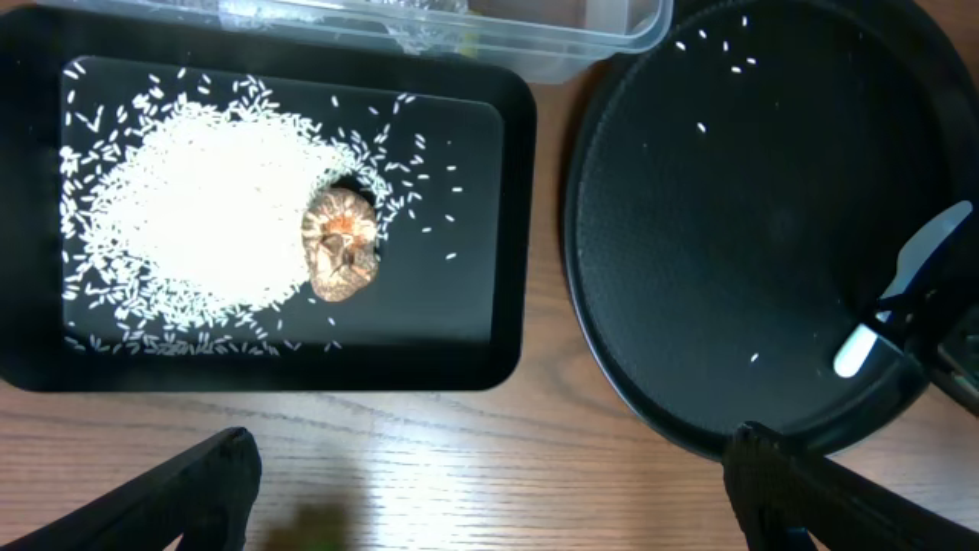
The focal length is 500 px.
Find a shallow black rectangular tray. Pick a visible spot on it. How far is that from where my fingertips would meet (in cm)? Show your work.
Where the fingertips would meet: at (488, 451), depth ≈ 9.5 cm
Shallow black rectangular tray: at (430, 331), depth ≈ 32.3 cm
Forward = object depth - fingertip depth = 32.3 - 9.5 = 22.8 cm
Right of the fingertips ≈ -4.0 cm
Down from the fingertips ≈ 0.2 cm
Distance = sqrt(forward^2 + right^2 + down^2) = sqrt(22.8^2 + (-4.0)^2 + 0.2^2) = 23.1 cm
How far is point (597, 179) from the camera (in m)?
0.34
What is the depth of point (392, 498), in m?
0.33
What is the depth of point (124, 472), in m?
0.29
